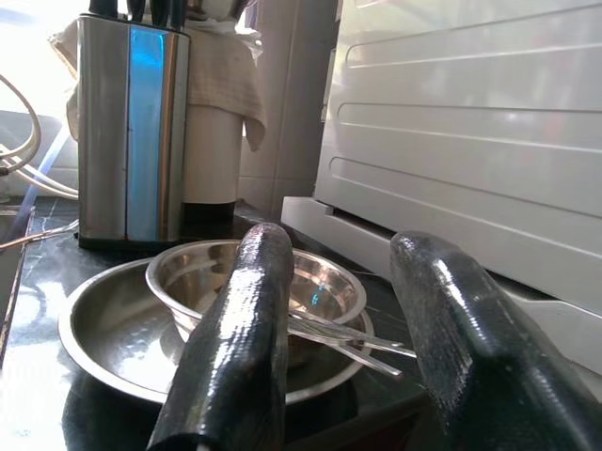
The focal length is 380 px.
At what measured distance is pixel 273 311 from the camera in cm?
6.5

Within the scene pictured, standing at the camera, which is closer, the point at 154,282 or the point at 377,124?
the point at 154,282

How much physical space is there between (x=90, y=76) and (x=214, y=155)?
20.3 centimetres

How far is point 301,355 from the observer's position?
0.252 m

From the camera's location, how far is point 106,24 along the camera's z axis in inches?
14.50

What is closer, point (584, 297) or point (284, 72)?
point (584, 297)

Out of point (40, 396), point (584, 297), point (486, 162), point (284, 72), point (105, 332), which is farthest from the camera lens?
point (284, 72)

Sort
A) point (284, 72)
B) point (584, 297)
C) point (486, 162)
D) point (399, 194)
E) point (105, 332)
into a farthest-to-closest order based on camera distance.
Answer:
point (284, 72)
point (399, 194)
point (486, 162)
point (584, 297)
point (105, 332)

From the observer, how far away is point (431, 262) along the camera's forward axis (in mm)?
80

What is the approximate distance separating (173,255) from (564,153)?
0.345 m

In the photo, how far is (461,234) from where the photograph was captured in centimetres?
41.7

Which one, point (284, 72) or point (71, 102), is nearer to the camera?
point (71, 102)

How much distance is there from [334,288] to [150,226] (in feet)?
0.801

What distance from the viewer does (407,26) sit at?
481 millimetres

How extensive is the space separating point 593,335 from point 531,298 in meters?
0.056

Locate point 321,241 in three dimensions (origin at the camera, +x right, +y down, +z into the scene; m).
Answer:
(0.034, 0.037, 0.629)

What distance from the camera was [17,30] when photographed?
21.43 inches

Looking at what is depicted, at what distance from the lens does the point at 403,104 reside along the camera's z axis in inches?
19.21

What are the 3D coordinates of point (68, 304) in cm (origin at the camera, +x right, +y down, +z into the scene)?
(-14.4, 5.3, 23.1)

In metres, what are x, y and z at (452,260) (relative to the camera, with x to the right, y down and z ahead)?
(0.031, 0.009, 0.077)

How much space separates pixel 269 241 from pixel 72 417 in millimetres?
182

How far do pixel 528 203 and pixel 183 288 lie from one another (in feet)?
1.056

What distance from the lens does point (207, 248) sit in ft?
0.998
